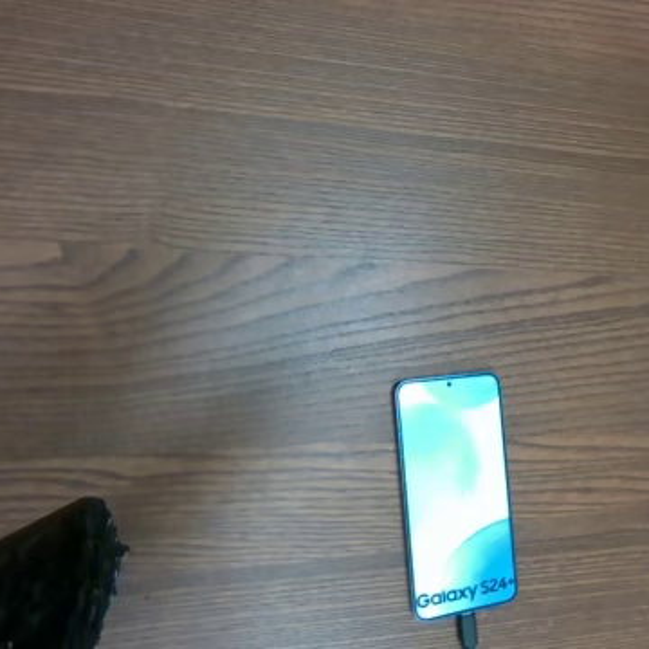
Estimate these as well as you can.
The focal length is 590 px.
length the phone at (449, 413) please 15.8cm.
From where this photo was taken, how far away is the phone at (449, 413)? 39.6cm.
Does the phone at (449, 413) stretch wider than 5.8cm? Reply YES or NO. YES.
